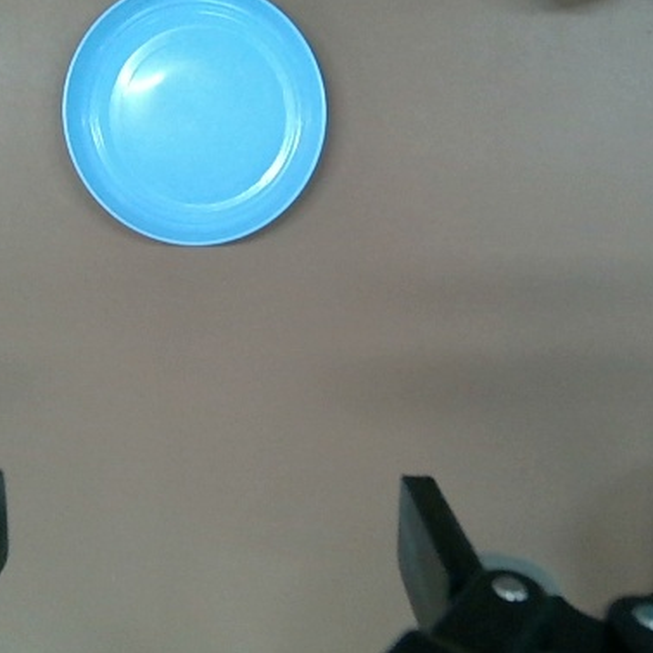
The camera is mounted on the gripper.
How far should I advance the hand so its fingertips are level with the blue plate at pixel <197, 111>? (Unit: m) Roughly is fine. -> Approx. 0.37 m.
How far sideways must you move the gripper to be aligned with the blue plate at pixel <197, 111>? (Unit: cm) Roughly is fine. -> Left by 3 cm.
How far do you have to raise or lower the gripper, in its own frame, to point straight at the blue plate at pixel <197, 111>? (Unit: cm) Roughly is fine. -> Up by 12 cm.
